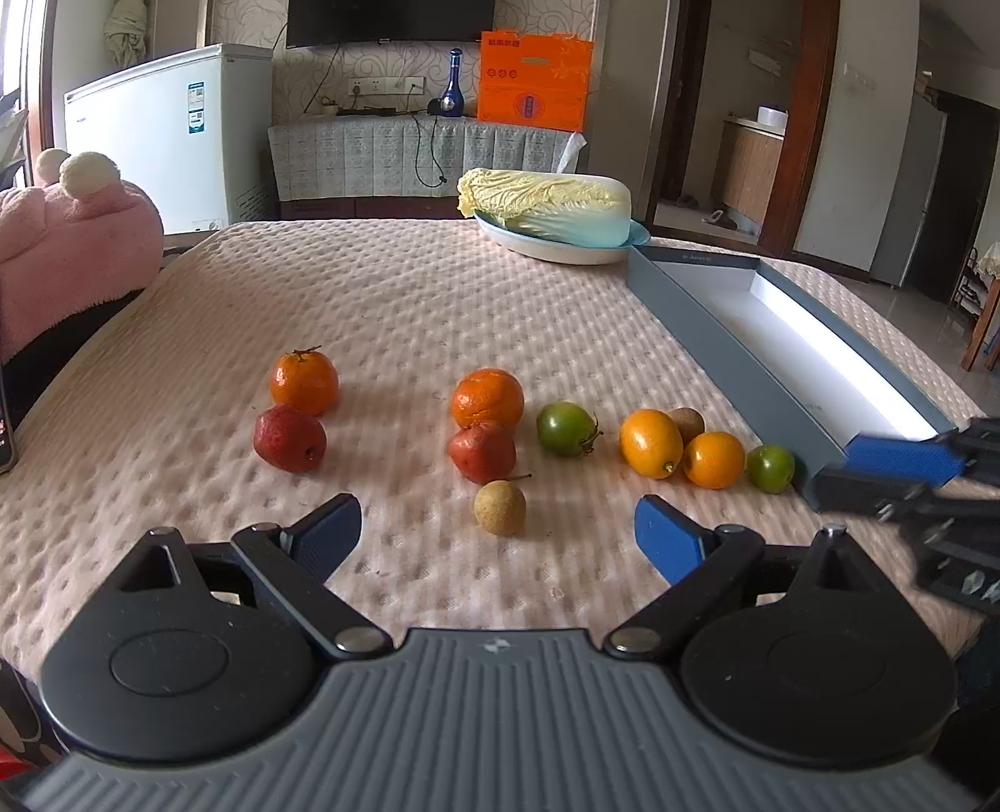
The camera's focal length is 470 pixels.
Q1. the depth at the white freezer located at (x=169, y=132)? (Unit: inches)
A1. Approximately 47.2 in

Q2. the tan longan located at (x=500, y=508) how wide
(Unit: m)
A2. Approximately 0.023 m

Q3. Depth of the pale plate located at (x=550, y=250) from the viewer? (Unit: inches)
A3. Approximately 17.7 in

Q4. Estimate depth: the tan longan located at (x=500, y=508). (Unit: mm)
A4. Approximately 195 mm

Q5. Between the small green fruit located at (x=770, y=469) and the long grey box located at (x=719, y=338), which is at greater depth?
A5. The long grey box

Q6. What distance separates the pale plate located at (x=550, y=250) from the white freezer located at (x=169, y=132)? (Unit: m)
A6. Approximately 1.681 m

